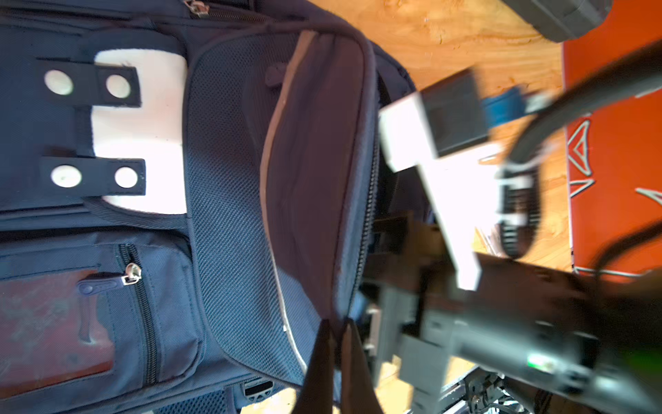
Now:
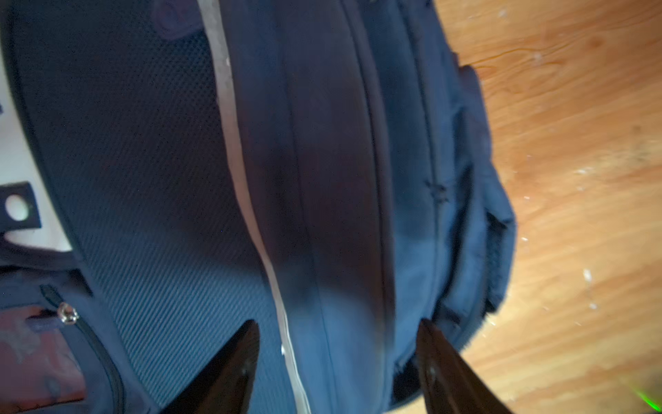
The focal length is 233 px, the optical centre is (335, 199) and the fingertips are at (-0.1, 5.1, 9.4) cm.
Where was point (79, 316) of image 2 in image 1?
[142, 276]
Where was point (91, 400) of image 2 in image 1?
[118, 369]
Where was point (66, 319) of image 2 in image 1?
[128, 280]
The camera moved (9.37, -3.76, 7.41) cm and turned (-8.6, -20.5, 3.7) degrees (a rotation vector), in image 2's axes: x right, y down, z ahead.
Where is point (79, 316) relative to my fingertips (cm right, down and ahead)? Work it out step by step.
In image 1: (142, 276)
Lens distortion: small
Corrected for the turn = (142, 276) rotated by (8.6, 20.5, -3.7) degrees = (261, 236)
Disparity in x = 261 - 79 = 182 px
Pixels from centre = 261 - 335 = -74 px
Depth = (focal length · move right - pixels from centre · move ahead) / disparity = (233 · 9.37 - (-74) · 7.41) / 182 = (2183.21 - (-548.34)) / 182 = 2731.55 / 182 = 15.0 cm
Right of the camera ≈ -16.6 cm
Down from the camera ≈ 7.1 cm
Offset = (right, down, depth) - fingertips = (-16.6, 7.1, 15.0) - (-0.1, 5.1, 9.4) = (-16.5, 2.0, 5.6) cm
Would closing now pinch that exact spot? no
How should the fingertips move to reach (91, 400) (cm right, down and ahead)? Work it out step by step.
In image 1: (118, 369)
Lens distortion: small
Corrected for the turn = (118, 369) rotated by (8.6, 20.5, -3.7) degrees = (256, 302)
Disparity in x = 256 - 91 = 165 px
Pixels from centre = 256 - 335 = -79 px
Depth = (focal length · move right - pixels from centre · move ahead) / disparity = (233 · 9.37 - (-79) · 7.41) / 165 = (2183.21 - (-585.39)) / 165 = 2768.6 / 165 = 16.8 cm
Right of the camera ≈ -17.6 cm
Down from the camera ≈ 13.6 cm
Offset = (right, down, depth) - fingertips = (-17.6, 13.6, 16.8) - (-0.1, 5.1, 9.4) = (-17.5, 8.5, 7.4) cm
Would closing now pinch that exact spot? no
